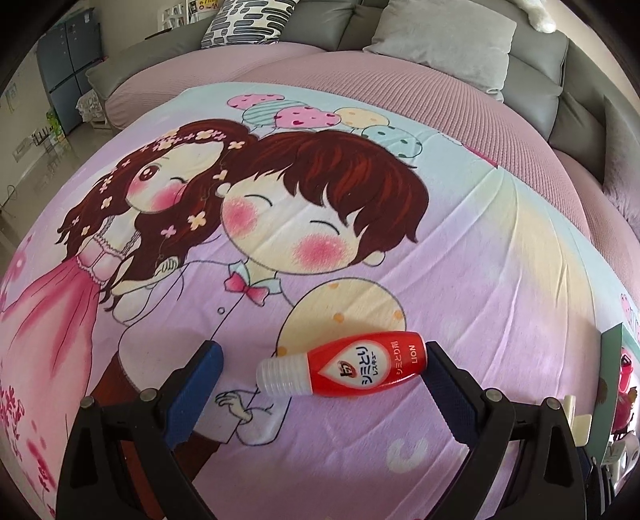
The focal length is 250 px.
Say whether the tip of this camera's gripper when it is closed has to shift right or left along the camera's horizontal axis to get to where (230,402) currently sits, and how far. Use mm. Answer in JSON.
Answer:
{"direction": "left", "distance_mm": 41}

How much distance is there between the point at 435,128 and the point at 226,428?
14.15 inches

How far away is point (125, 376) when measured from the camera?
0.095 m

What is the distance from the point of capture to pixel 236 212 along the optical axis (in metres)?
0.145

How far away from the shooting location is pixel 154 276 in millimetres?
124

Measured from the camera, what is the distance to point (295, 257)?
135mm

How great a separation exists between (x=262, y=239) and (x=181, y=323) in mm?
66

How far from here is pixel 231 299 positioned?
0.405ft

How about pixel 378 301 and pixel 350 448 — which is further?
pixel 378 301

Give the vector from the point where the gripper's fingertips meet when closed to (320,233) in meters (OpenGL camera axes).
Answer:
(0.001, 0.059, -0.011)

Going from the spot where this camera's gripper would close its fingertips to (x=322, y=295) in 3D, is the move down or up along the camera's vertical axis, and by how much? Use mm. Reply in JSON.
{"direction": "up", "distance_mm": 24}

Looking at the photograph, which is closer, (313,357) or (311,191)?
(313,357)

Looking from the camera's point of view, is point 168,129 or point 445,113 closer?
point 168,129

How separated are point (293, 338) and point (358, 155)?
0.473 ft

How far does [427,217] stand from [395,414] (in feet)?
0.403

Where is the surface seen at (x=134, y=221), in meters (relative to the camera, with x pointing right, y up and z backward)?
(-0.135, 0.040, -0.140)

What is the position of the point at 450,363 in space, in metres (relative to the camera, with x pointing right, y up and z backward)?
(0.055, -0.037, -0.088)

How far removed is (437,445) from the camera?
9.1 cm

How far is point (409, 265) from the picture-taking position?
0.134 metres

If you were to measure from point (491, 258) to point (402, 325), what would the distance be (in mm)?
87

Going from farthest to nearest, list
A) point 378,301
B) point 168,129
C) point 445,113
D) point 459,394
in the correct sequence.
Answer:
point 445,113 → point 168,129 → point 378,301 → point 459,394

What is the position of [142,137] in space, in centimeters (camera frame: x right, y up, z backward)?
(-19.8, 15.5, -19.0)

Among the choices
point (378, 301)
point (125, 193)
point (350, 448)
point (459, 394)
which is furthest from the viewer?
point (125, 193)

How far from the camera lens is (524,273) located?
13.6 cm

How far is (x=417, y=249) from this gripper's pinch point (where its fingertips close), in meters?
0.078

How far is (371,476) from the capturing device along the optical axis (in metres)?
0.084

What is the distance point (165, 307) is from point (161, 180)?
0.109 m
